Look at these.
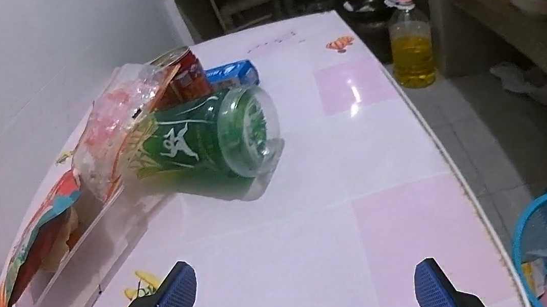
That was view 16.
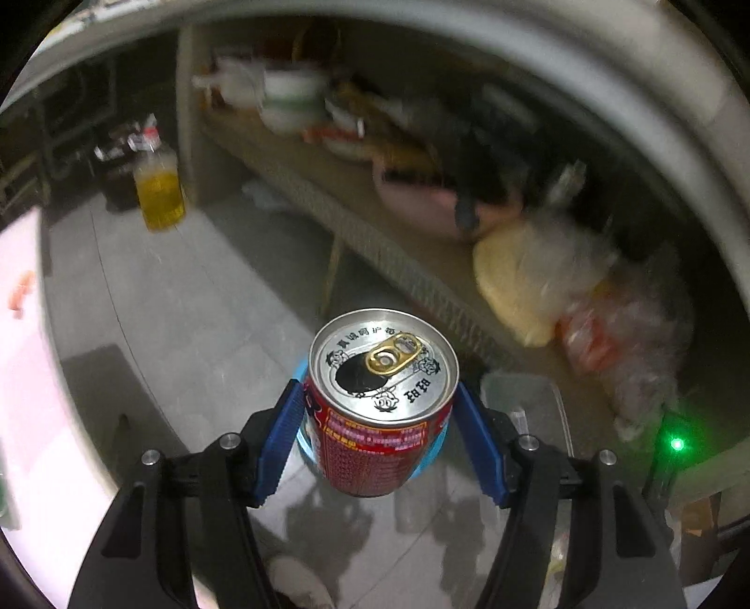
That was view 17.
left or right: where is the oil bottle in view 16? right
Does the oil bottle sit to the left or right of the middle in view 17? left
